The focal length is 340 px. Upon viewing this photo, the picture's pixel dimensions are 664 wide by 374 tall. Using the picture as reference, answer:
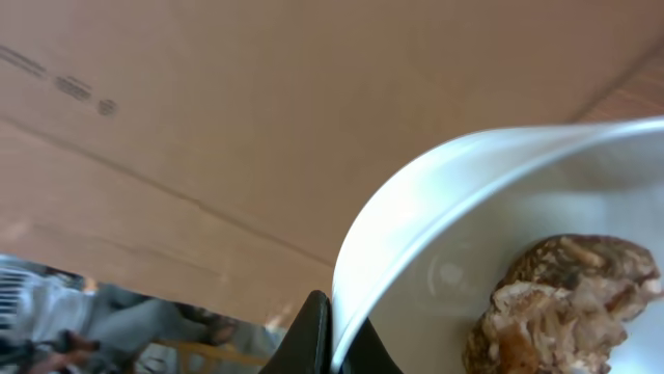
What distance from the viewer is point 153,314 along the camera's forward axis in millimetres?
1209

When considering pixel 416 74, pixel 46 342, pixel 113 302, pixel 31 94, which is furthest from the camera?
pixel 113 302

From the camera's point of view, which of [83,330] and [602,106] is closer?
[602,106]

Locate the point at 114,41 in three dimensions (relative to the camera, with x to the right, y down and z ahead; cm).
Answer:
(-15.6, -10.5, 23.8)

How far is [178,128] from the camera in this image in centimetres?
28.5

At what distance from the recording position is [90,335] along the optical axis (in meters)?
1.058

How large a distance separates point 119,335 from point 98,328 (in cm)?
7.0

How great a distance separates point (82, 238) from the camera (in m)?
0.319

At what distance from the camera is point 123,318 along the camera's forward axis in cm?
113.8

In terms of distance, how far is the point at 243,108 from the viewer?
293mm

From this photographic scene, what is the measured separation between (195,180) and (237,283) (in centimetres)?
16.4

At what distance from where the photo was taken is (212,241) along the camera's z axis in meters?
0.368

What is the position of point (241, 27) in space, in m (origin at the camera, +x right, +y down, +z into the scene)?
(-0.071, -0.124, 0.259)

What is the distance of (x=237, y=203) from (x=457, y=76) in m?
0.262

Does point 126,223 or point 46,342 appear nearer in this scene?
point 126,223

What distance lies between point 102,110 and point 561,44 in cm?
46.1

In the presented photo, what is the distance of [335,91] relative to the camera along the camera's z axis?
0.313 metres

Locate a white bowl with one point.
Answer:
(436, 209)
